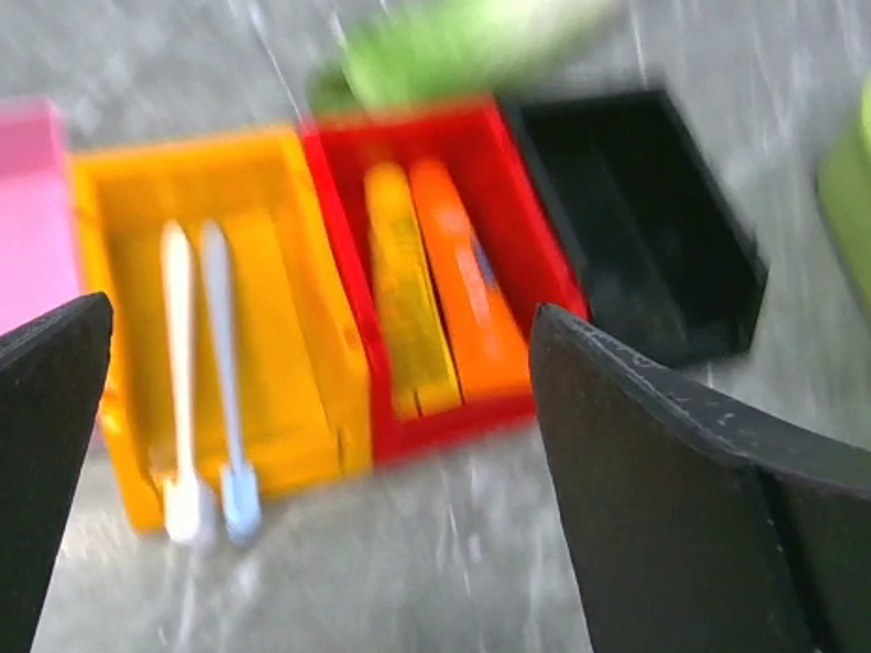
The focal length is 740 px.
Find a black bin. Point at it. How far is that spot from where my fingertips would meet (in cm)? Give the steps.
Where the fingertips would meet: pixel (318, 318), depth ≈ 14.9 cm
Black bin: pixel (669, 268), depth ≈ 47.7 cm
Forward = object depth - fingertip depth = 47.7 - 14.9 = 32.8 cm
Right of the fingertips ≈ 21.6 cm
Down from the fingertips ≈ 0.7 cm
Straight-line distance = √(forward² + right² + down²) = √(32.8² + 21.6² + 0.7²) = 39.3 cm
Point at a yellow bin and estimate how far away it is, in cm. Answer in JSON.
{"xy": [244, 180], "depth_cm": 41.2}
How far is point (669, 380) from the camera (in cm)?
10.0
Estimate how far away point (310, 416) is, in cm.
40.5
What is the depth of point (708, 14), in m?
0.620
